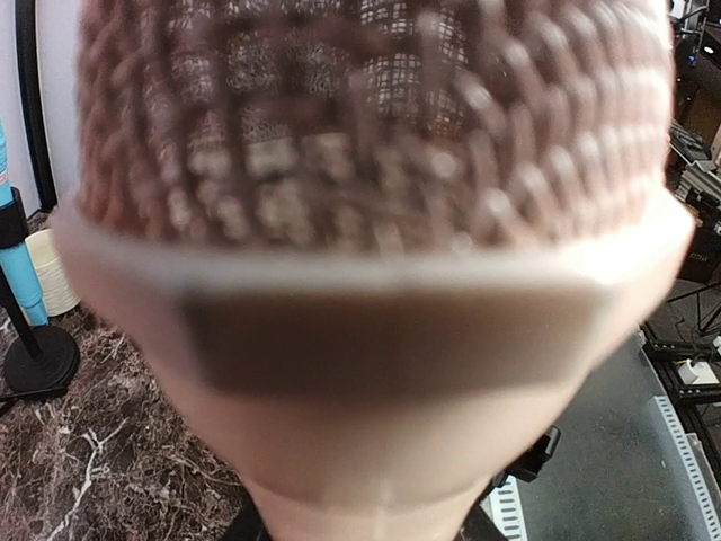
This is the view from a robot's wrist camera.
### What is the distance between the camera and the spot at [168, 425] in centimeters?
35.9 cm

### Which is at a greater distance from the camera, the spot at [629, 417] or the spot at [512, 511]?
the spot at [629, 417]

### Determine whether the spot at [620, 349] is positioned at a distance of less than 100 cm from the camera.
yes

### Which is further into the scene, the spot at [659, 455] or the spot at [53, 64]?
the spot at [53, 64]

